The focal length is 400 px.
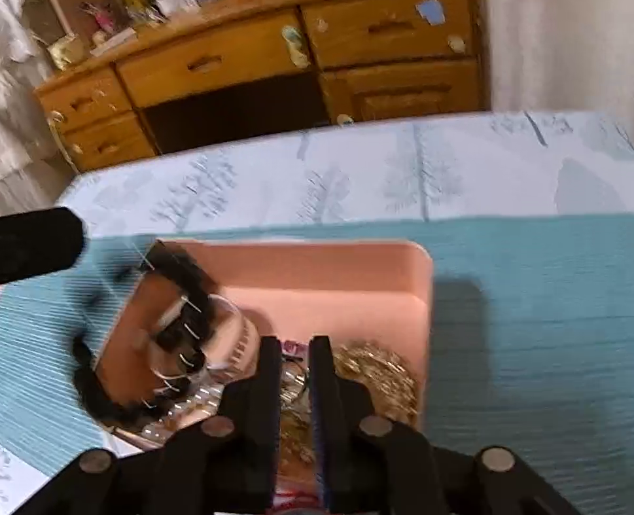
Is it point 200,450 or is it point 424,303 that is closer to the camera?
point 200,450

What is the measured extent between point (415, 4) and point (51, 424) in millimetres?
819

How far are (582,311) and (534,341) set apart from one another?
0.039 meters

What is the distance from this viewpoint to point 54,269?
0.092 m

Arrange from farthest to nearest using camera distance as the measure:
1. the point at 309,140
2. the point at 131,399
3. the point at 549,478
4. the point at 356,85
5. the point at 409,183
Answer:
the point at 356,85 → the point at 309,140 → the point at 409,183 → the point at 131,399 → the point at 549,478

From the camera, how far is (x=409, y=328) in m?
0.223

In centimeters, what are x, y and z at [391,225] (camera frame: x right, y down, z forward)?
(5.3, -2.3, 28.2)

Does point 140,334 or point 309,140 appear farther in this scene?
point 309,140

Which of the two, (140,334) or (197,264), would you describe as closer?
(140,334)

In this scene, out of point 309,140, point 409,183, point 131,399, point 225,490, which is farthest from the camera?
point 309,140

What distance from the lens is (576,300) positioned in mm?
203

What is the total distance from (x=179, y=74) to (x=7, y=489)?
0.882 metres

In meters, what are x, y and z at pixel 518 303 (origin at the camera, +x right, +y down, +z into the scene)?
(0.119, 0.028, 0.214)

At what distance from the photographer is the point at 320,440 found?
7.8cm

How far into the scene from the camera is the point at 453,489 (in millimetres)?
65

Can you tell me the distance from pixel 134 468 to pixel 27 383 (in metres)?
0.288

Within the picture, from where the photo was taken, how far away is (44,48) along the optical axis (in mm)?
949

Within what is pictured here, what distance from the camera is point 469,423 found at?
0.178 metres

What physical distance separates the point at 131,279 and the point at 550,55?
0.506m

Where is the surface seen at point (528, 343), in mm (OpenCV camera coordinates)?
(118, 48, 196)

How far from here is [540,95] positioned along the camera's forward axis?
1.356 ft

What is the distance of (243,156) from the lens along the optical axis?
39.6 centimetres
